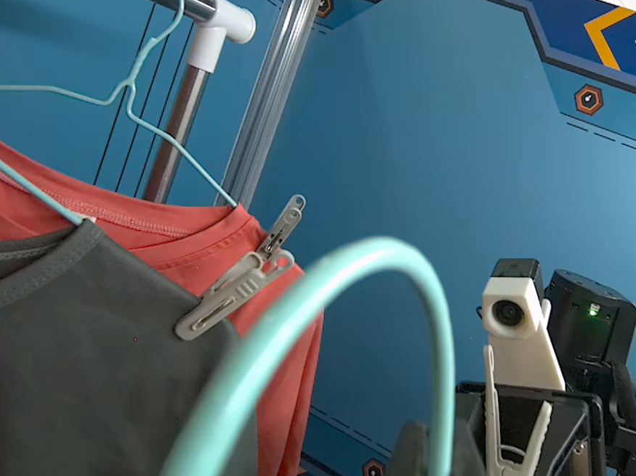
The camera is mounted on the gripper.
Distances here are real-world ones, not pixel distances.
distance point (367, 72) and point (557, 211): 390mm
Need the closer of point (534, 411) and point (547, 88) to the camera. Point (534, 411)
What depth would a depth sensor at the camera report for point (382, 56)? 813mm
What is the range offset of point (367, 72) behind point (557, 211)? 127mm
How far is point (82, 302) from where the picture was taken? 310mm
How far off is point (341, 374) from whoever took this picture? 897mm
